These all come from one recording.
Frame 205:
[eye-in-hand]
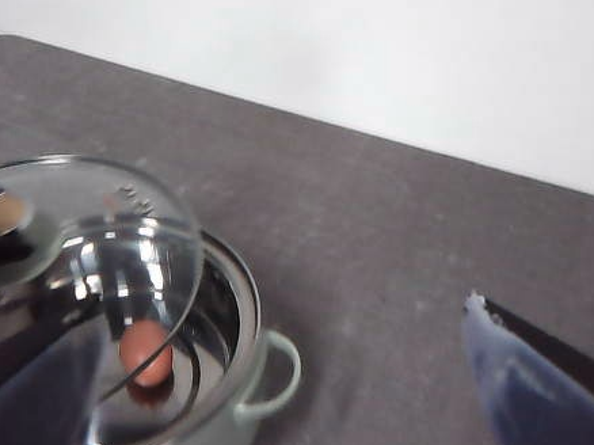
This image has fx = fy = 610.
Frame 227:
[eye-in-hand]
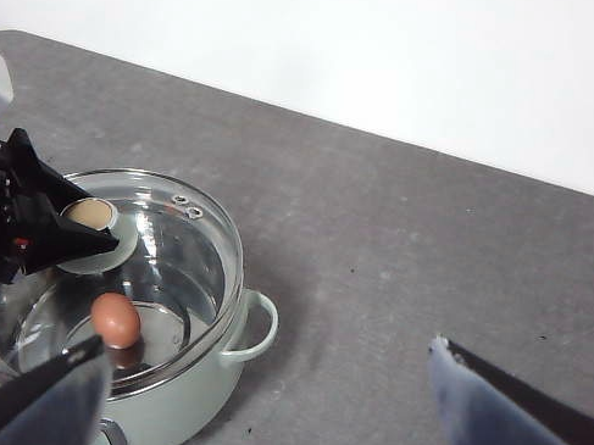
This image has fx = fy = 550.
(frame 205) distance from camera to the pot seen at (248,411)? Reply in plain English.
It's about 43.6 cm away.
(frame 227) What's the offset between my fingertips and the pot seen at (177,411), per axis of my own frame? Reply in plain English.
It's 7.6 cm left, 21.9 cm down and 25.5 cm forward.
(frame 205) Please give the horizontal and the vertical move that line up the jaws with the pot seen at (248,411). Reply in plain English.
Move 2.7 cm left and 23.2 cm down.
